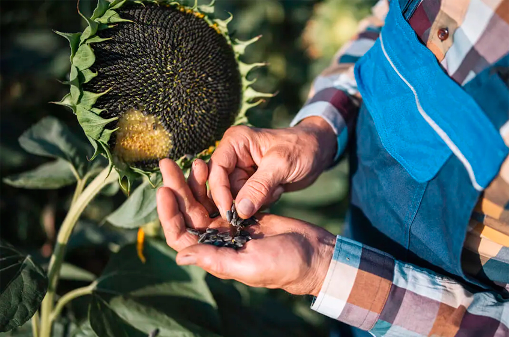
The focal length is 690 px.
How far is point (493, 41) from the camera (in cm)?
55.0
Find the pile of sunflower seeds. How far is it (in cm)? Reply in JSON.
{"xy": [225, 235], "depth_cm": 64.0}
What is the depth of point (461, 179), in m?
0.582
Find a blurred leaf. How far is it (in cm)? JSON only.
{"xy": [56, 143], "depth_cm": 81.0}
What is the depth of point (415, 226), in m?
0.642
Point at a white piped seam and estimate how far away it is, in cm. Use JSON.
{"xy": [435, 125], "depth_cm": 58.7}
